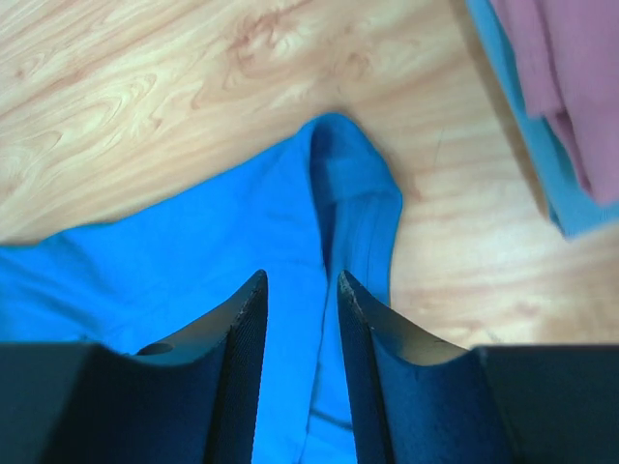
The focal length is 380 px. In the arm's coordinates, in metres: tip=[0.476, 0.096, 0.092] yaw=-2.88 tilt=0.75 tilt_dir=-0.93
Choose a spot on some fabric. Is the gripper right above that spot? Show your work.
Fabric: at (564, 41)
Spot straight below the gripper: (343, 245)
Offset right in the image ≈ 0.084 m
Offset up in the image ≈ 0.085 m
Image right, in the arm's axes = (cos(yaw), sin(yaw)) = (cos(-2.88), sin(-2.88)) = (-0.966, -0.259)
Image up, in the arm's axes = (-sin(yaw), cos(yaw)) = (0.259, -0.966)
Move = offset right * image right + offset up * image up = 0.084 * (-0.966, -0.259) + 0.085 * (0.259, -0.966) = (-0.059, -0.104) m
Target = tip + move = (0.476, 0.096) + (-0.059, -0.104) = (0.417, -0.008) m
Length of the move = sqrt((-0.059)^2 + (-0.104)^2) = 0.120 m
Lined up (within 0.02 m)? 0.120 >= 0.02, so no
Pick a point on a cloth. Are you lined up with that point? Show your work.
Cloth: at (308, 212)
Spot straight below the gripper: (343, 245)
Offset right in the image ≈ -0.020 m
Offset up in the image ≈ 0.019 m
Image right, in the arm's axes = (cos(yaw), sin(yaw)) = (cos(-2.88), sin(-2.88)) = (-0.966, -0.259)
Image up, in the arm's axes = (-sin(yaw), cos(yaw)) = (0.259, -0.966)
Move = offset right * image right + offset up * image up = -0.020 * (-0.966, -0.259) + 0.019 * (0.259, -0.966) = (0.024, -0.013) m
Target = tip + move = (0.476, 0.096) + (0.024, -0.013) = (0.500, 0.083) m
Length of the move = sqrt(0.024^2 + (-0.013)^2) = 0.027 m
Lined up (within 0.02 m)? 0.027 >= 0.02, so no
